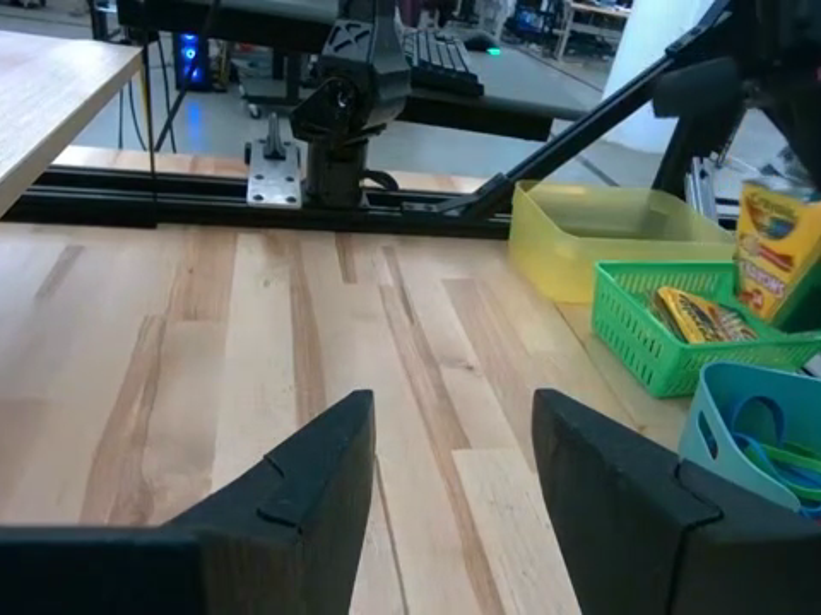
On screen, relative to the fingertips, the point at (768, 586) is lower.
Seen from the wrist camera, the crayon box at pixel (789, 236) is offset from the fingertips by 10 in to the right.
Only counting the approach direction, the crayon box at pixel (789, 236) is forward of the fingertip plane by 11 in.
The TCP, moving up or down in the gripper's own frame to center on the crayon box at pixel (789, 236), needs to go 1 in down.
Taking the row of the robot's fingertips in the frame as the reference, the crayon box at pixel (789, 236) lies above it.
